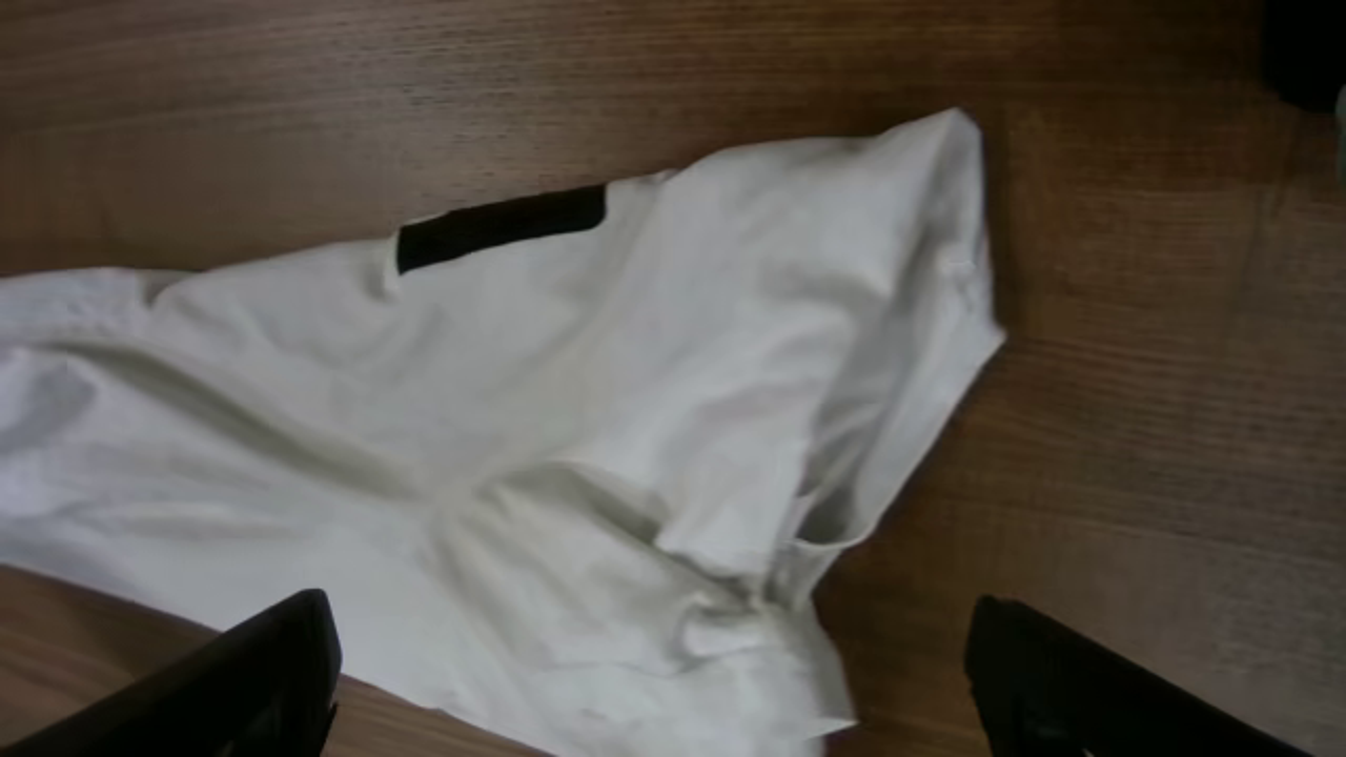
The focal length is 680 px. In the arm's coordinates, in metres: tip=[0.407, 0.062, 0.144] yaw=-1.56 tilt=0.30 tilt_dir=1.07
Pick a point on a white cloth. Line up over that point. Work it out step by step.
White cloth: pixel (558, 440)
Going straight down, the gripper lands at: (773, 381)
Offset right in the picture ~ -0.081 m
Offset up in the picture ~ -0.035 m
Picture right, in the arm's axes = (cos(yaw), sin(yaw)) = (cos(-1.56), sin(-1.56)) = (0.011, -1.000)
Picture up, in the arm's axes = (-sin(yaw), cos(yaw)) = (1.000, 0.011)
Move = offset right * picture right + offset up * picture up = -0.081 * (0.011, -1.000) + (-0.035) * (1.000, 0.011) = (-0.036, 0.081) m
New position = tip + move = (0.407, 0.062) + (-0.036, 0.081) = (0.371, 0.143) m
Distance to move = sqrt((-0.036)**2 + 0.081**2) = 0.089 m
Lined up before the move (within 0.02 m)? 0.089 >= 0.02, so no
